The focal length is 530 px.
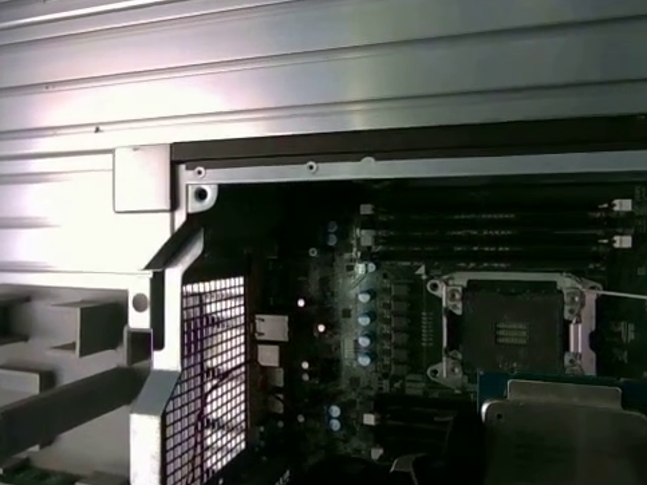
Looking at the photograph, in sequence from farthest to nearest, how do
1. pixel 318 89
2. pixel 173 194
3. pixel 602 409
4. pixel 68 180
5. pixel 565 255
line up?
pixel 68 180 > pixel 318 89 > pixel 565 255 > pixel 173 194 > pixel 602 409

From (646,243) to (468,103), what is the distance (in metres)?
0.13

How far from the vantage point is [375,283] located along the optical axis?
31.7cm

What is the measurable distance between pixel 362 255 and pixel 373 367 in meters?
0.07

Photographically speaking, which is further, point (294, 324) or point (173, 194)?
point (294, 324)

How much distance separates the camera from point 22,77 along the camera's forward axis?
430mm

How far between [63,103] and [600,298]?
403mm

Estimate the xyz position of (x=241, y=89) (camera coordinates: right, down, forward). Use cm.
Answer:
(-5.7, -10.7, 36.9)

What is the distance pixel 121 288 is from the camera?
1.301 feet

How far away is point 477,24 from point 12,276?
1.314 feet

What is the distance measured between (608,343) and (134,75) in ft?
1.19

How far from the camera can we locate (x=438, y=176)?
0.18 meters

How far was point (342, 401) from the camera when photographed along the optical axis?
326mm

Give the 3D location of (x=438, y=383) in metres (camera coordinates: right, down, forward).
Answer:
(0.067, 0.082, 0.309)

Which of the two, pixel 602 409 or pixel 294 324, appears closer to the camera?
pixel 602 409

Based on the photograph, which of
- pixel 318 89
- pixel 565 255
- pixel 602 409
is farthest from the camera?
pixel 318 89

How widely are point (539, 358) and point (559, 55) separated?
175mm

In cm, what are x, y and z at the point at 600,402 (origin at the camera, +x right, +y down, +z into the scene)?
(8.1, 4.7, 15.4)

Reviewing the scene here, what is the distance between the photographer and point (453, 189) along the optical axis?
303mm

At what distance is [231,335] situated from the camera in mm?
292

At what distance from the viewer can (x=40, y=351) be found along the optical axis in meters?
0.42

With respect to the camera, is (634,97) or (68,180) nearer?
(634,97)

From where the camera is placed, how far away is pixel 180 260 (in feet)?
0.73
